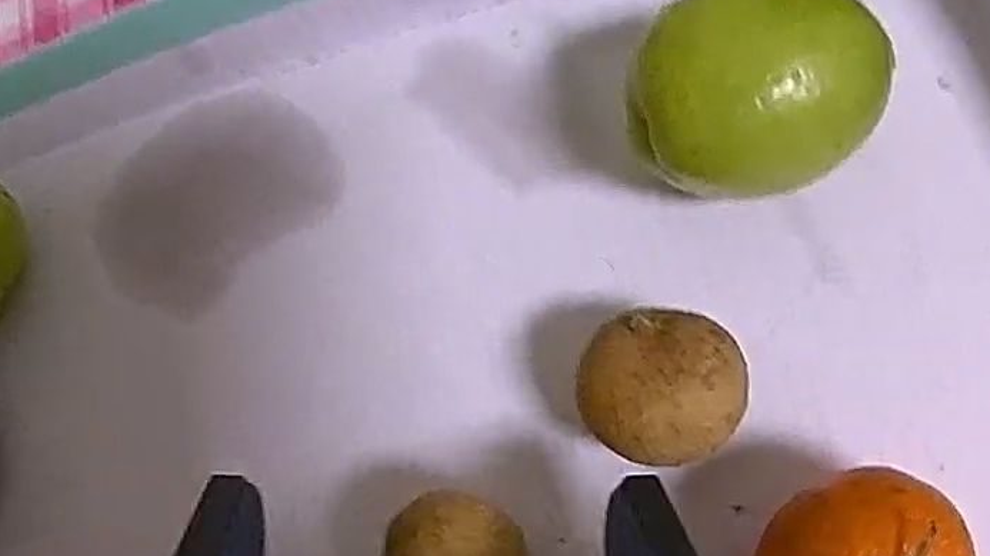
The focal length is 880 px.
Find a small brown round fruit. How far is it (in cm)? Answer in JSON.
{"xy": [657, 378], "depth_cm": 12.7}
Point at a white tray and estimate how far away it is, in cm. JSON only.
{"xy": [332, 236], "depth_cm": 17.5}
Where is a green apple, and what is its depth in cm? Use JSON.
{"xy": [760, 80], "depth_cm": 12.8}
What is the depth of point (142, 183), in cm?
19.2
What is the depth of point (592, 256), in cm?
16.0
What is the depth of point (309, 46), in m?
0.189
